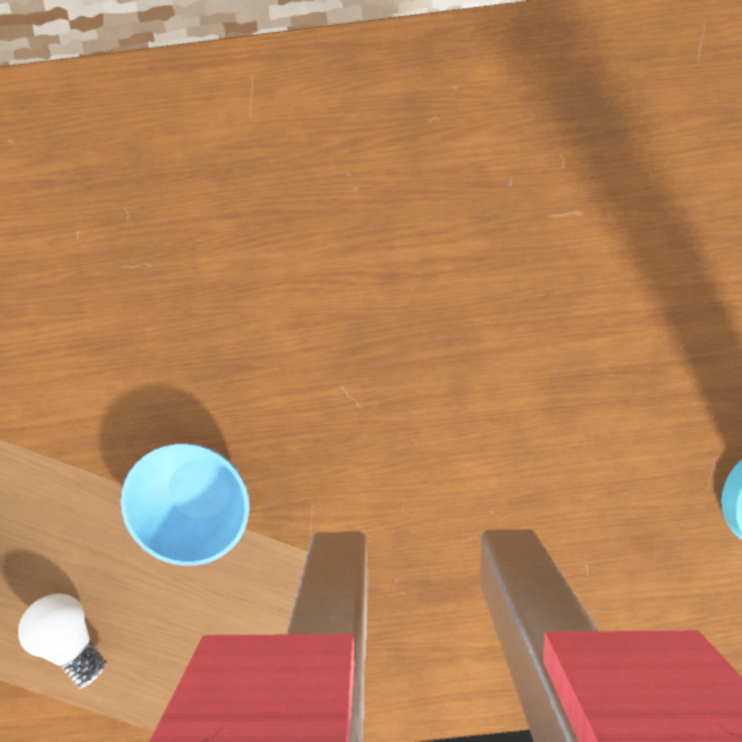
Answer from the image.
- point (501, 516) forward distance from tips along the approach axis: 28.8 cm.
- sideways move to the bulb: 25.7 cm to the left.
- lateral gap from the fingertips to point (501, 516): 9.2 cm to the right.
